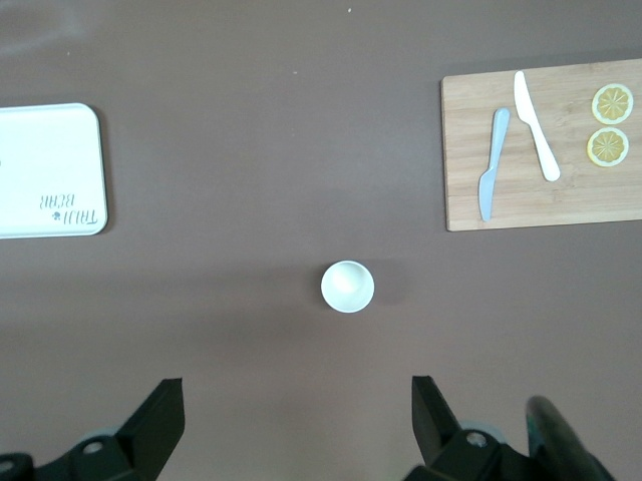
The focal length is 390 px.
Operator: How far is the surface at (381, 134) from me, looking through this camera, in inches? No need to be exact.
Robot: 24 in
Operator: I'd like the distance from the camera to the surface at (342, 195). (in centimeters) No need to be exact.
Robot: 63 cm
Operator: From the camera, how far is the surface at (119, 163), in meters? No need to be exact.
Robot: 0.65 m
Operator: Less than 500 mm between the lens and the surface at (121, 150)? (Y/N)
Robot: N
